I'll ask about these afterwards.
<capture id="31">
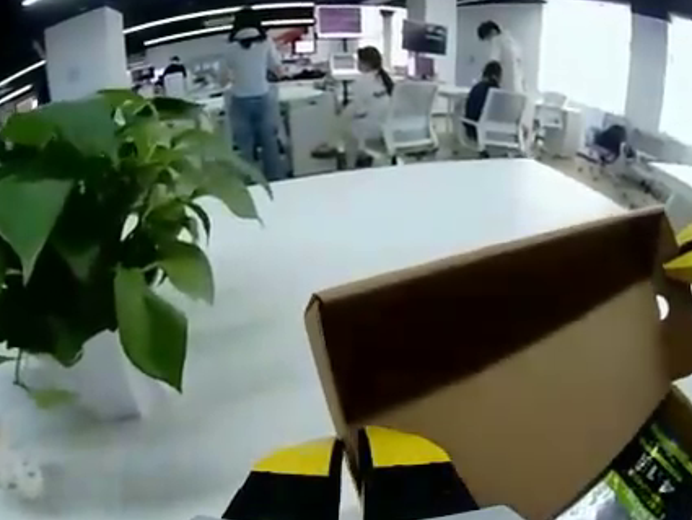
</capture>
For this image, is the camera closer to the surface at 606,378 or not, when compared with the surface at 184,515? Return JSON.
{"estimate": true}
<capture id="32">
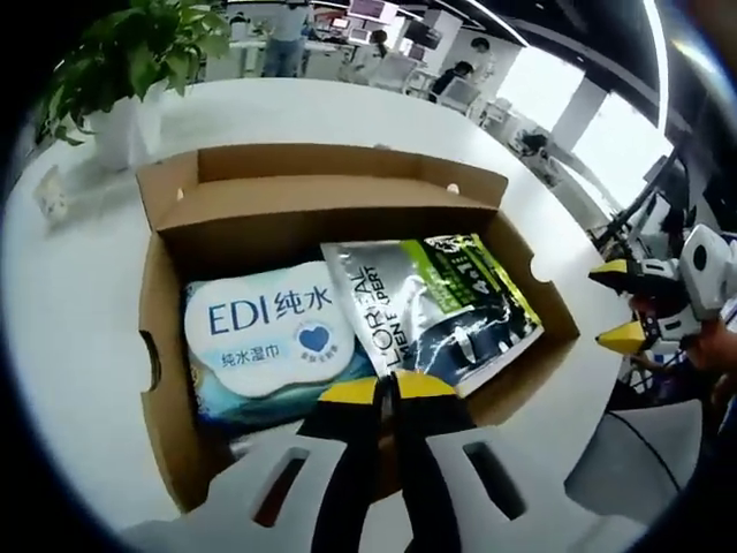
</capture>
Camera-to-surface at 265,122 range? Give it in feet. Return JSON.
{"estimate_ft": 1.2}
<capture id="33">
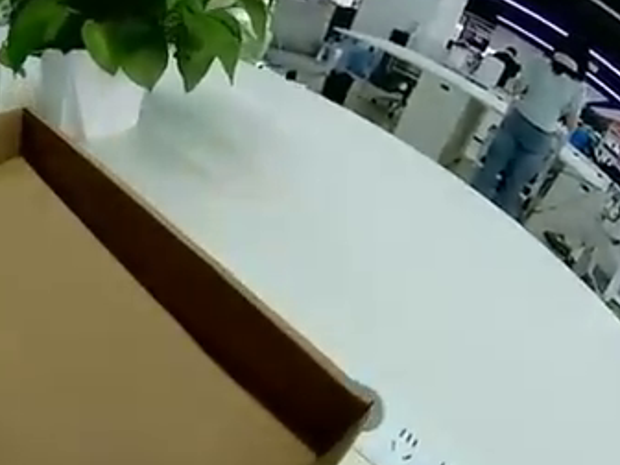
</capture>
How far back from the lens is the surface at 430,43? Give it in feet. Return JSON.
{"estimate_ft": 14.4}
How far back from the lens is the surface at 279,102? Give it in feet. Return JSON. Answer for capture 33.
{"estimate_ft": 2.4}
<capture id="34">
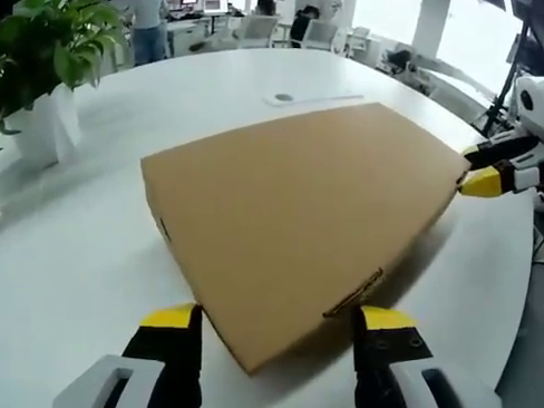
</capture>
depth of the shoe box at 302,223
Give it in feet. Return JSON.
{"estimate_ft": 0.4}
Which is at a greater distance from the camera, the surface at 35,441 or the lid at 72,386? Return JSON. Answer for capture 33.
{"estimate": "lid at 72,386"}
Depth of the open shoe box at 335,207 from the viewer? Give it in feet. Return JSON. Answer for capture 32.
{"estimate_ft": 0.5}
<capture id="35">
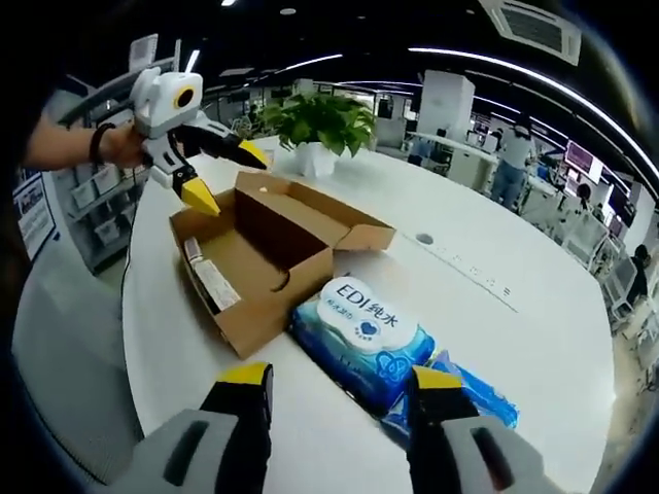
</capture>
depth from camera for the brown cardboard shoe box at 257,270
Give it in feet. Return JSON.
{"estimate_ft": 1.1}
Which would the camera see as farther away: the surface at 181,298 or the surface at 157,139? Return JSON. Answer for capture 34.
{"estimate": "surface at 157,139"}
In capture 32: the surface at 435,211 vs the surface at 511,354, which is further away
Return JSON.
{"estimate": "surface at 435,211"}
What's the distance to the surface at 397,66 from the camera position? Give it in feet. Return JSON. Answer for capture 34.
{"estimate_ft": 11.9}
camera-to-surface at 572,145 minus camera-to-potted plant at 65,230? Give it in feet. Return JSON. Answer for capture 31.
{"estimate_ft": 12.4}
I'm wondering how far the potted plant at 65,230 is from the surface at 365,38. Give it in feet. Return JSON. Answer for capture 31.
{"estimate_ft": 11.0}
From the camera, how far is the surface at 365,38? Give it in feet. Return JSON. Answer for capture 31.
{"estimate_ft": 9.1}
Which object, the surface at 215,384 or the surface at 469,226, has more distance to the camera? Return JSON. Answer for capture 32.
{"estimate": "surface at 469,226"}
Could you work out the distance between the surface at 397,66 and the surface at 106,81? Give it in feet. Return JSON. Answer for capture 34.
{"estimate_ft": 16.1}
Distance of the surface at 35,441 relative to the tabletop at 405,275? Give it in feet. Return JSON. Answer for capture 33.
{"estimate_ft": 1.2}
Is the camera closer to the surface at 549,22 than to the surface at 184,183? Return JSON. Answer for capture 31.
{"estimate": false}
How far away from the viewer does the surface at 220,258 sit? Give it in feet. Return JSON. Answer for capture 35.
{"estimate_ft": 1.2}
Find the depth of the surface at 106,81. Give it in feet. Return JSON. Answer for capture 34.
{"estimate_ft": 1.9}
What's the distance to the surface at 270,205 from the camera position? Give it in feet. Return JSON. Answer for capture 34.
{"estimate_ft": 0.4}
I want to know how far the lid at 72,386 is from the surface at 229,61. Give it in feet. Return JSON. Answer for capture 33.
{"estimate_ft": 1.1}
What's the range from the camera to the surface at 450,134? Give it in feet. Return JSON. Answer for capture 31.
{"estimate_ft": 11.1}
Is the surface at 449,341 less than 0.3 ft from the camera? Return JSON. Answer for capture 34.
{"estimate": false}
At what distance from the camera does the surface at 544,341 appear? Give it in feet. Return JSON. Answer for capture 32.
{"estimate_ft": 0.6}
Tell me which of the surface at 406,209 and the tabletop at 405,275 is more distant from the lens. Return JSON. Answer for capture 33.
{"estimate": "surface at 406,209"}
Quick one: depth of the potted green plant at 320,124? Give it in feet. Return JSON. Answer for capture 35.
{"estimate_ft": 1.8}
